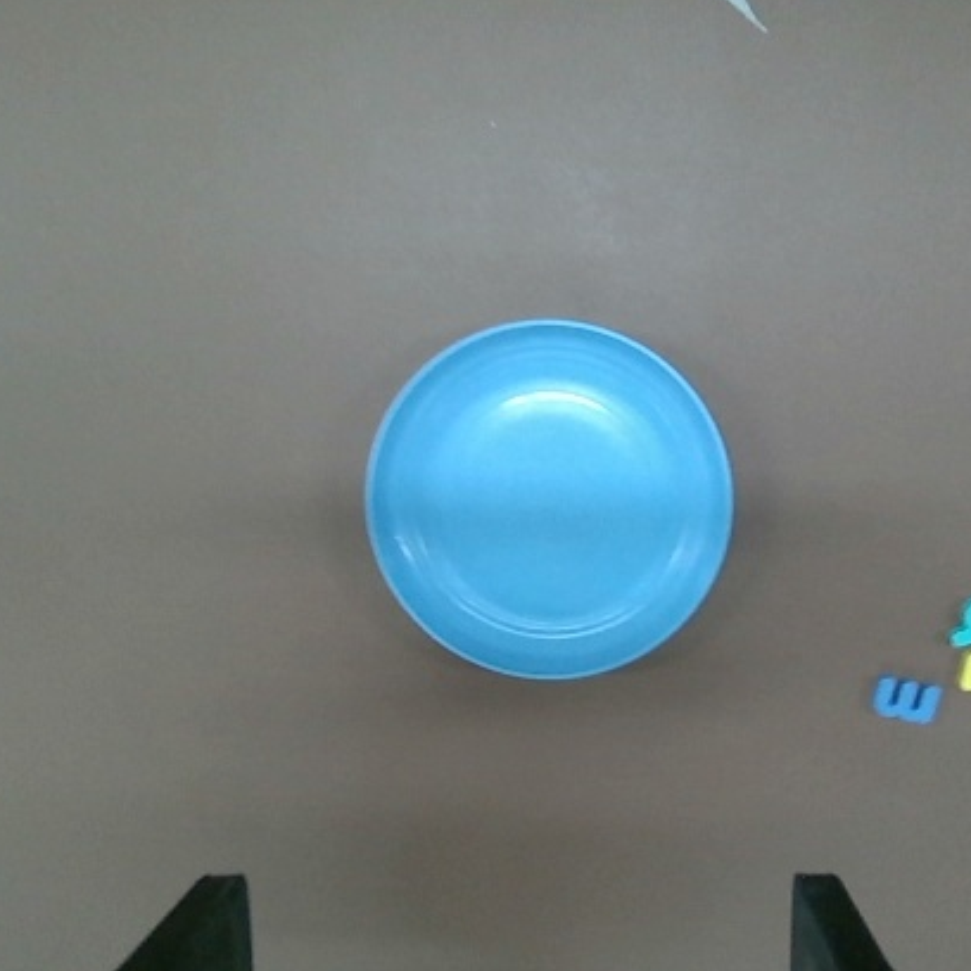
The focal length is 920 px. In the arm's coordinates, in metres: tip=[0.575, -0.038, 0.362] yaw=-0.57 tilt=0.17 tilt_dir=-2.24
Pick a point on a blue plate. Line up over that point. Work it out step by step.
Blue plate: pixel (551, 483)
Spot straight below the gripper: (572, 496)
Error right in the picture ≈ -0.011 m
Error up in the picture ≈ 0.008 m
Picture right, in the arm's axes = (cos(yaw), sin(yaw)) = (cos(-0.57), sin(-0.57)) = (0.842, -0.540)
Picture up, in the arm's axes = (-sin(yaw), cos(yaw)) = (0.540, 0.842)
Move = error right × picture right + error up × picture up = -0.011 × (0.842, -0.540) + 0.008 × (0.540, 0.842) = (-0.005, 0.013) m
New position = tip + move = (0.575, -0.038) + (-0.005, 0.013) = (0.570, -0.025) m
Length of the move = √((-0.005)² + 0.013²) = 0.014 m
Lined up already (within 0.02 m)? 0.014 < 0.02, so yes
